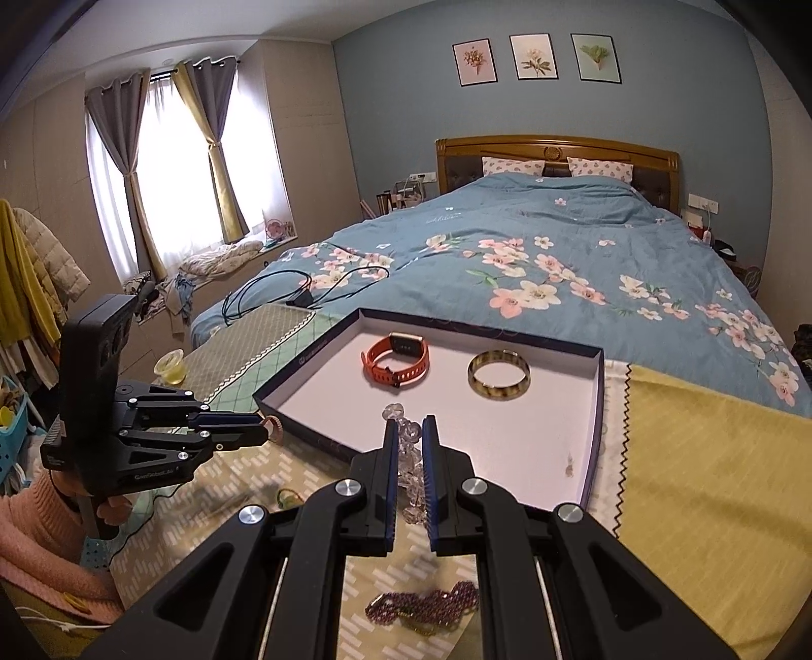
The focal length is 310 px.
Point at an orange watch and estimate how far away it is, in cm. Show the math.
Position in the image: (401, 344)
Edge pixels: (369, 377), (426, 342)
Apparent span = √((426 - 369)² + (377 - 342)²) = 67 px
Actual span ≈ 7.0 cm
Depth = focal length × actual span / apparent span = 310 × 7.0 / 67 = 32.4 cm
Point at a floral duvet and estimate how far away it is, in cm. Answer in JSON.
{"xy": [576, 260], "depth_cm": 74.7}
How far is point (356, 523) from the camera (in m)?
0.066
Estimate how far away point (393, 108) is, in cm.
207.7
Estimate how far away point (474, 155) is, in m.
1.920
